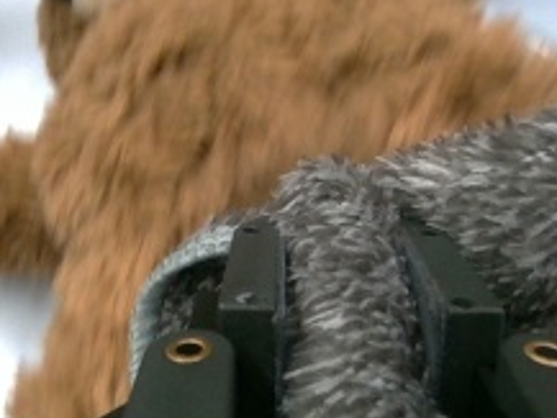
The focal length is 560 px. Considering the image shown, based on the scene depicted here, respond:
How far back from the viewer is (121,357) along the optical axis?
0.452ft

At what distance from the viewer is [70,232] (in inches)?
6.18

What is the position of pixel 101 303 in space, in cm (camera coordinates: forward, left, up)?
(14.7, 4.7, -2.5)

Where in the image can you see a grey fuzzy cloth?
[378, 337]

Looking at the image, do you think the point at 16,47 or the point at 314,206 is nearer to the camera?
the point at 314,206

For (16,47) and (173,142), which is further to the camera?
(16,47)

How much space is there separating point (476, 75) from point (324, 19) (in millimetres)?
49

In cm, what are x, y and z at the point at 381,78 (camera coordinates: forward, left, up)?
(16.6, -3.0, 3.9)

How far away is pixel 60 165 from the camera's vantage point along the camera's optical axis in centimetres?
16.2

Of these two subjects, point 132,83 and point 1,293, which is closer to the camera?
point 132,83

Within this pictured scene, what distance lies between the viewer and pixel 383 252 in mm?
90

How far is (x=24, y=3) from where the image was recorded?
0.399m

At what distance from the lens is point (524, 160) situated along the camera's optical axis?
0.105 m

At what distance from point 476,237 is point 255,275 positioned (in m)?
0.042

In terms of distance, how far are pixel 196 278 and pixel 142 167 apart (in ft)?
0.223

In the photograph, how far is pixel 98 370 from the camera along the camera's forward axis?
13.8 cm

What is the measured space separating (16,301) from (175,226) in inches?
3.94

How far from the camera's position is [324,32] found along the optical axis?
0.562 ft
